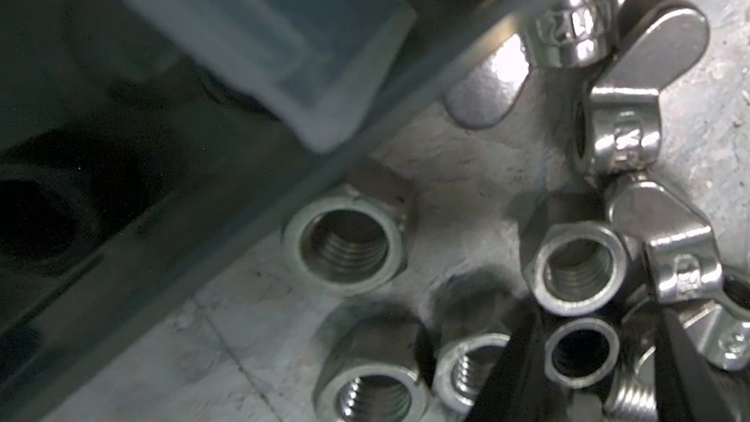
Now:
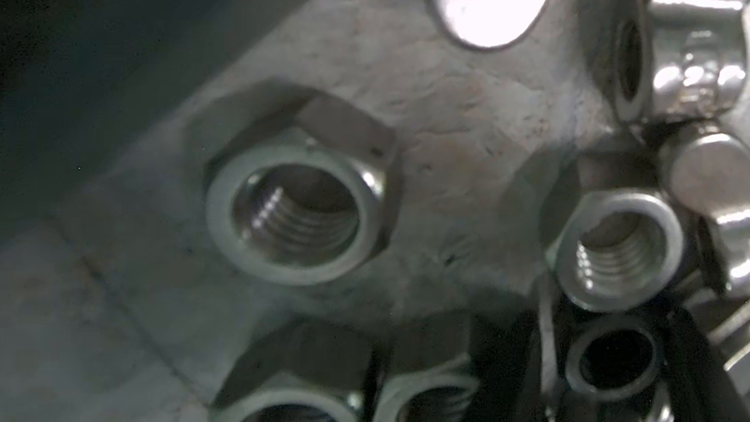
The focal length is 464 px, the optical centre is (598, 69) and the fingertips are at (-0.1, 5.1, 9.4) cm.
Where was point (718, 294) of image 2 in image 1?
[655, 300]
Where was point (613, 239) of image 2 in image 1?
[575, 260]
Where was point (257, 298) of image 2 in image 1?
[307, 309]
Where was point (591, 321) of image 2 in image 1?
[560, 322]
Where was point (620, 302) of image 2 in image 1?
[580, 307]
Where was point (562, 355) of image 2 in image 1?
[542, 346]
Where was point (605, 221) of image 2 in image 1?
[569, 246]
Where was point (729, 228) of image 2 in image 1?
[659, 249]
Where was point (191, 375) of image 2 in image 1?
[252, 371]
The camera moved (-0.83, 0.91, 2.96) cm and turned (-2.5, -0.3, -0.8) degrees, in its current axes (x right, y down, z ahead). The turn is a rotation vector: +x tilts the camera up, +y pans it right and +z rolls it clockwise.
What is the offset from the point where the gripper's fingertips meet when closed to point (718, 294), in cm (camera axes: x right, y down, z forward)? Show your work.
Match in image 1: (655, 300)
Lens distortion: small
With the camera's turn undone = (655, 300) rotated by (2.5, 0.3, 0.8) degrees = (653, 276)
Disparity in x = 653 - 718 = -65 px
Pixels from centre = 653 - 598 = 55 px
Depth = (focal length * move right - pixels from centre * move ahead) / disparity = (464 * (-0.83) - 55 * 2.96) / (-65) = (-385.12 - 162.8) / (-65) = -547.92 / (-65) = 8.4 cm
Right of the camera ≈ 2.2 cm
Down from the camera ≈ 3.8 cm
Offset = (right, down, depth) - fingertips = (2.2, 3.8, 8.4) - (-0.1, 5.1, 9.4) = (2.3, -1.3, -1.0) cm
Between the fingers? maybe
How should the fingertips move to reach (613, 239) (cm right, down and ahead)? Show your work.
Match in image 1: (575, 260)
Lens distortion: small
With the camera's turn undone = (575, 260) rotated by (2.5, 0.3, 0.8) degrees = (575, 236)
Disparity in x = 575 - 613 = -38 px
Pixels from centre = 575 - 598 = -23 px
Depth = (focal length * move right - pixels from centre * move ahead) / disparity = (464 * (-0.83) - (-23) * 2.96) / (-38) = (-385.12 - (-68.08)) / (-38) = -317.04 / (-38) = 8.3 cm
Right of the camera ≈ 0.3 cm
Down from the camera ≈ 2.8 cm
Offset = (right, down, depth) - fingertips = (0.3, 2.8, 8.3) - (-0.1, 5.1, 9.4) = (0.4, -2.3, -1.1) cm
Between the fingers? no
